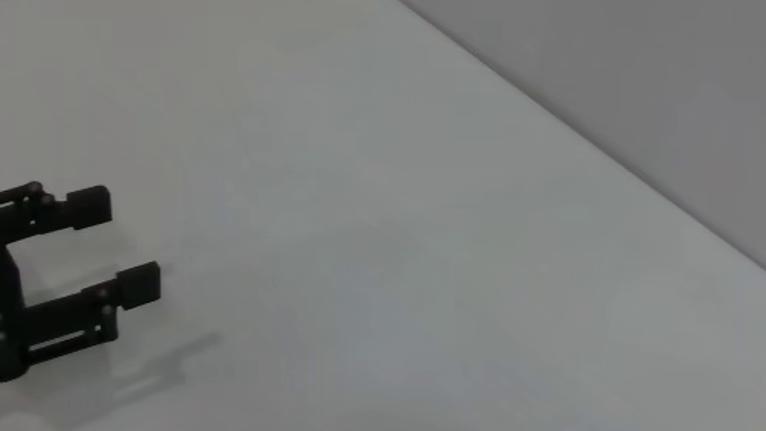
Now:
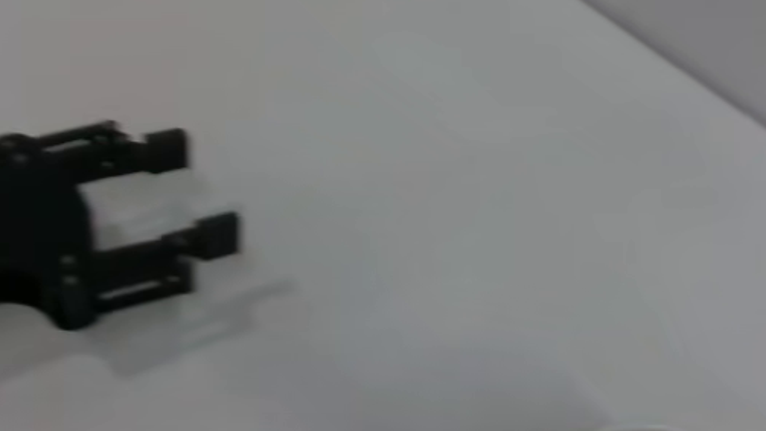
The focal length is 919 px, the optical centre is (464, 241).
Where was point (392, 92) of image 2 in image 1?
[308, 148]
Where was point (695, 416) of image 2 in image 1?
out of view
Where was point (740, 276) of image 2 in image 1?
[627, 313]
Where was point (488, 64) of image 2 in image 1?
[398, 120]
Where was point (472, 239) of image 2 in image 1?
[385, 287]
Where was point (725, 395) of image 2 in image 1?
[613, 422]
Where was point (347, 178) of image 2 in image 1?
[267, 232]
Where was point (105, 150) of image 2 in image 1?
[31, 210]
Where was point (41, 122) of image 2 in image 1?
out of view
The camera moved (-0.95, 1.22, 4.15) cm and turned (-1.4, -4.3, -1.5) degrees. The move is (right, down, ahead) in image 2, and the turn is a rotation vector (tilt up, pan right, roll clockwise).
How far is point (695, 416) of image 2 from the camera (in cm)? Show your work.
Same point in image 1: out of view, so can't triangulate
Depth by eye ≈ 39.4 cm
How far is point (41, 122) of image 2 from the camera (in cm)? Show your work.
Same point in image 1: out of view, so can't triangulate
Depth by eye ≈ 48.5 cm
